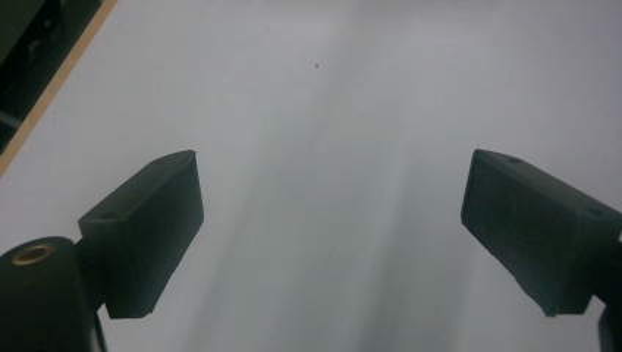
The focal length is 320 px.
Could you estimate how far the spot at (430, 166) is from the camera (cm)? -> 18.5 cm.
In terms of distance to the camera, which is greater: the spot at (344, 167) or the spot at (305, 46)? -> The spot at (305, 46).
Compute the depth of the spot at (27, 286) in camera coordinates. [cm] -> 5.4 cm.
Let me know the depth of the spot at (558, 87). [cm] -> 17.9 cm.
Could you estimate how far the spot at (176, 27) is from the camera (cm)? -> 30.7 cm.
